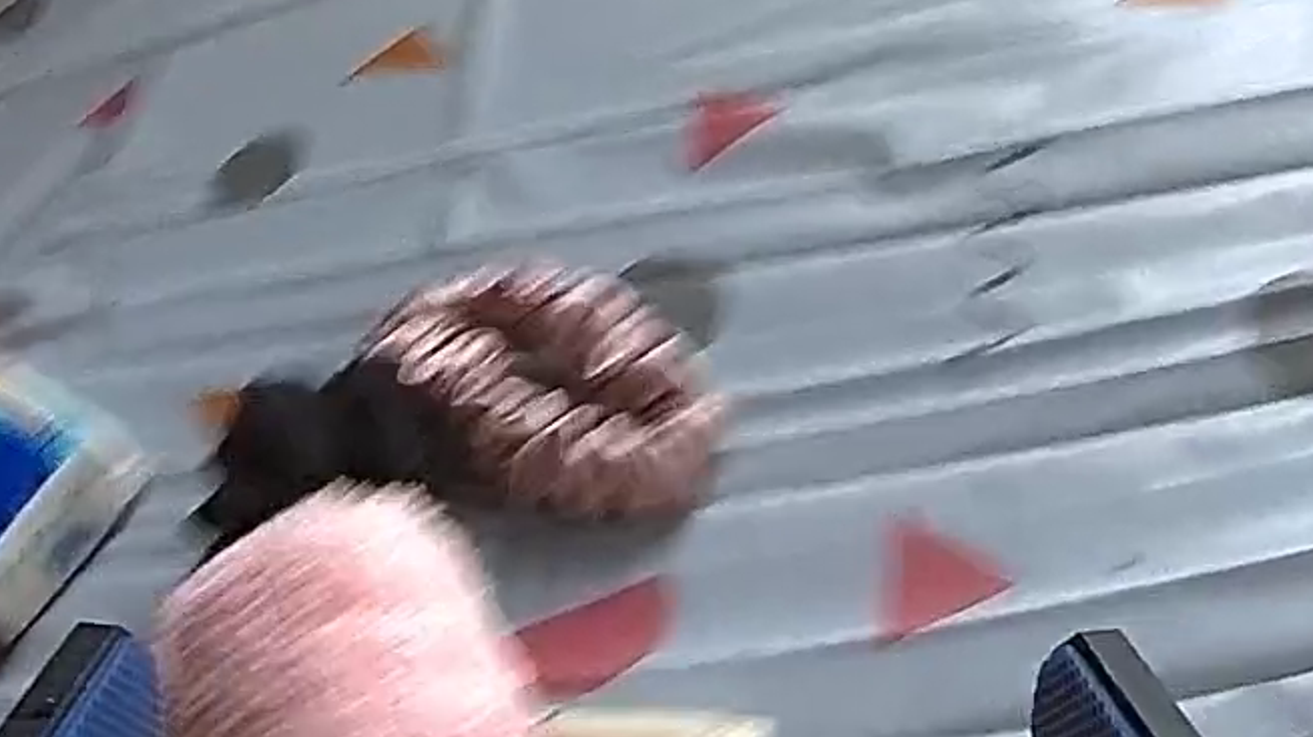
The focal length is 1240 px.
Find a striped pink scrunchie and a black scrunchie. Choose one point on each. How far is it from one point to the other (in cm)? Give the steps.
Striped pink scrunchie: pixel (573, 394), depth ≈ 24.6 cm
Black scrunchie: pixel (372, 430), depth ≈ 22.4 cm
Gap in the image plane ≈ 3.7 cm
Depth gap = 24.6 - 22.4 = 2.2 cm
Total distance = √(gap in the image plane² + depth gap²) = √(3.7² + 2.2²) = 4.3 cm
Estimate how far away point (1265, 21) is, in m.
0.262
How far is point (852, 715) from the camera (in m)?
0.196
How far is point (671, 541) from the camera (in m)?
0.230
